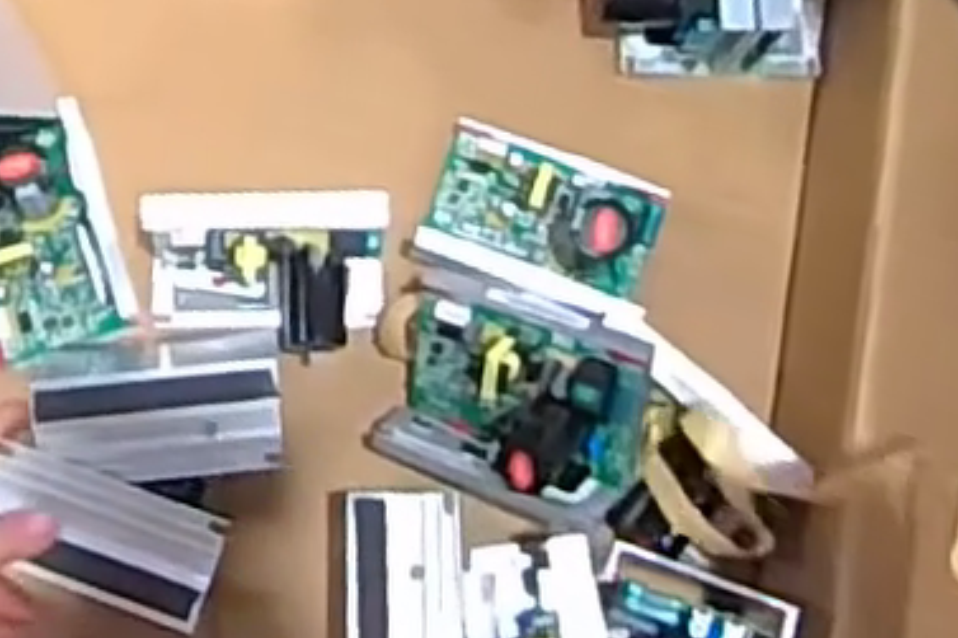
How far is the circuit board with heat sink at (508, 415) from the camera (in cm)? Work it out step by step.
Edges: (399, 355), (642, 436)
Real size: about 11.7 cm
Apparent size = sqrt((642 - 399)^2 + (436 - 355)^2) = 256 px
Focal length: about 1530 px
Distance = focal length * real size / apparent size = 1530 * 11.7 / 256 = 69.9 cm
